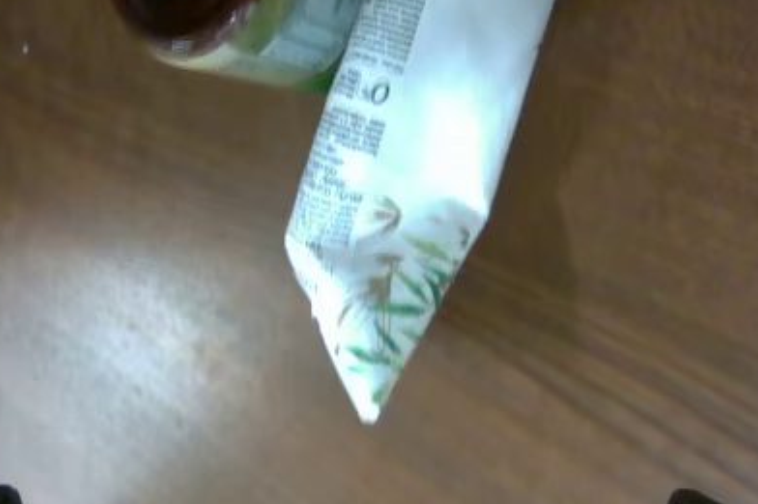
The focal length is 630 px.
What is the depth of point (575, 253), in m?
0.211
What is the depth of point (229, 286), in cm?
29.0
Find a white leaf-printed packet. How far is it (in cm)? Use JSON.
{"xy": [439, 62], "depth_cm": 18.0}
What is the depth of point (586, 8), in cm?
19.7
